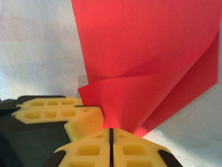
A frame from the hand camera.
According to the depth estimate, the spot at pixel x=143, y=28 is 8.5 cm from the camera.
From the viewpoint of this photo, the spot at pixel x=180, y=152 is 9.0 cm away.
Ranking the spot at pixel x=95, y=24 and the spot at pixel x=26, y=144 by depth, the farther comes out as the spot at pixel x=95, y=24.
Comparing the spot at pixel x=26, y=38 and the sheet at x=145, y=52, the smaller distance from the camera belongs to the sheet at x=145, y=52.
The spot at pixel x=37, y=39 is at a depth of 16.6 cm.
